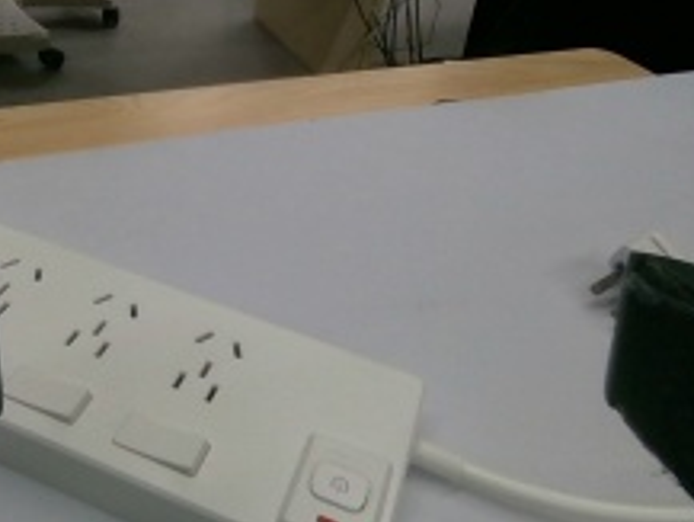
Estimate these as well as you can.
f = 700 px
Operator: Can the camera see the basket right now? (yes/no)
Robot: no
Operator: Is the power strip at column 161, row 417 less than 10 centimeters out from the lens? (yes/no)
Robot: no
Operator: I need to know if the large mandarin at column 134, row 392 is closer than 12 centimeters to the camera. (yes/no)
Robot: No large mandarin in view, so I can't say.
